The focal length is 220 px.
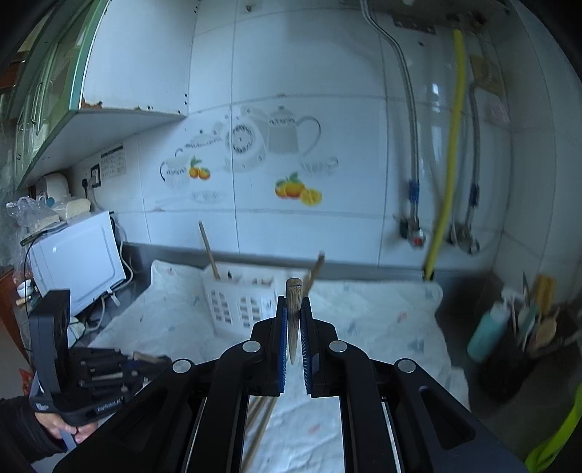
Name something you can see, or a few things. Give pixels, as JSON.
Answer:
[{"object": "white microwave", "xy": [76, 262]}]

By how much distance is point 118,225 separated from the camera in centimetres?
63.8

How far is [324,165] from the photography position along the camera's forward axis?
1.397 ft

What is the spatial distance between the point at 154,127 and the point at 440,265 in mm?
815

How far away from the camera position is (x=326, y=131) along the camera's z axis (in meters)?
0.398

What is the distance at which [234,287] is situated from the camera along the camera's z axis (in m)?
0.361

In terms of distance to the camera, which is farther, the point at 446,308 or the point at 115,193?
the point at 115,193

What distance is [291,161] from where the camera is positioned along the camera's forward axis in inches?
17.21

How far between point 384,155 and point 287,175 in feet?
0.669

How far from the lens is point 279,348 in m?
0.078

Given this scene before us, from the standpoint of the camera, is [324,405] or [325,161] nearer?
[324,405]

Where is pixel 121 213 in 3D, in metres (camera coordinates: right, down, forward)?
(-0.590, -0.120, 0.614)

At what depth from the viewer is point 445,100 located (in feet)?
0.995

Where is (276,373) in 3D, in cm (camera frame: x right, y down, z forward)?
(-0.5, 4.2, 6.7)

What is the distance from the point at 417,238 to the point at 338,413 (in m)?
0.324

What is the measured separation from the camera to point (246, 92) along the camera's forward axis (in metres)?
0.397

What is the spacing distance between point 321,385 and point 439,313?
536 millimetres

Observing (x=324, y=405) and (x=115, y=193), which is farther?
(x=115, y=193)
